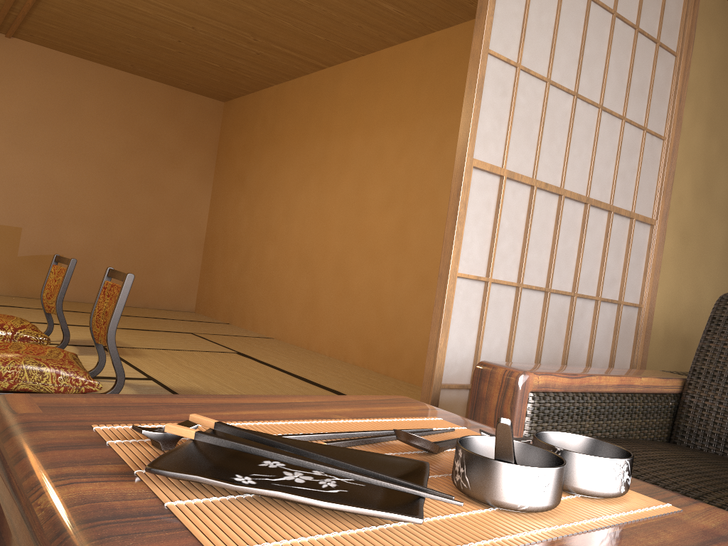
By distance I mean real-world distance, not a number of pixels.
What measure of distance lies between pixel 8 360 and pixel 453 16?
11.2 ft

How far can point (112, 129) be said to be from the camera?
6.71 metres

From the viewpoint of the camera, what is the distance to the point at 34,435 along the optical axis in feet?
1.58

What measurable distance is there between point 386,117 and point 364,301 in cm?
143

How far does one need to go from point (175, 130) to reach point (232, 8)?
274 centimetres

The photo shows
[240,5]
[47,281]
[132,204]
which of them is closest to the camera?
[47,281]

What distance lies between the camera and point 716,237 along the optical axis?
8.48 ft

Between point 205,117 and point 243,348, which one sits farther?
point 205,117

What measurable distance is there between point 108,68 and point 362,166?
11.0ft

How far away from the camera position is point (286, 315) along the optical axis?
5.75 m

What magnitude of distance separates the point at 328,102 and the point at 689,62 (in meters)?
3.78

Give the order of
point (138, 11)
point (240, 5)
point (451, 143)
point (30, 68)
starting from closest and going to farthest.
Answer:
point (451, 143) < point (240, 5) < point (138, 11) < point (30, 68)

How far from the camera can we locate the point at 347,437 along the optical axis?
0.60 metres

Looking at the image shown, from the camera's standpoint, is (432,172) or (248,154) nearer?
(432,172)

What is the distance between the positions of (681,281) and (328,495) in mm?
2385

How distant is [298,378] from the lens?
153 inches

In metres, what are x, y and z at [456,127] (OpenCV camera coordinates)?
(0.63, -1.07, 4.26)

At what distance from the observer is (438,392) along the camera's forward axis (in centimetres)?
163

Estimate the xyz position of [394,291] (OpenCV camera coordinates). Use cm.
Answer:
(22, 5, 458)

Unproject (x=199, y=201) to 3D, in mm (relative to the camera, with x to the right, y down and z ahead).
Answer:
(-1920, -981, 7354)

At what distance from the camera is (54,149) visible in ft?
21.0

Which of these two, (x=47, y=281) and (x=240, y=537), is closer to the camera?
(x=240, y=537)

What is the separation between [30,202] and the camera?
20.7ft
